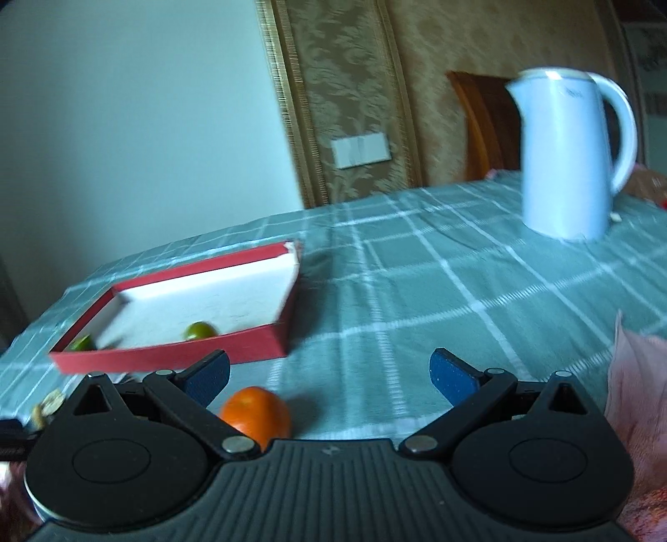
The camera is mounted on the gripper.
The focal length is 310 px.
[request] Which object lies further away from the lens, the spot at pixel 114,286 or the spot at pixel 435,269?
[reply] That's the spot at pixel 114,286.
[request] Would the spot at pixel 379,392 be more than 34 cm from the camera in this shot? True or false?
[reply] false
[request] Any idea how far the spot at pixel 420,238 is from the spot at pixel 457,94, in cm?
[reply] About 84.6 cm, straight-line.
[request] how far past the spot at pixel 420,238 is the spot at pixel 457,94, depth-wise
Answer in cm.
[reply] Around 49.0 cm, I think.
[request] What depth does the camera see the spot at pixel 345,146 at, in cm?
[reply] About 87.4 cm from the camera.
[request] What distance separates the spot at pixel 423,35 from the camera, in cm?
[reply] Roughly 83.9 cm.
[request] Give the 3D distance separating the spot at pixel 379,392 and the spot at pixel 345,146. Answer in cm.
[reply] Somewhere around 82.3 cm.
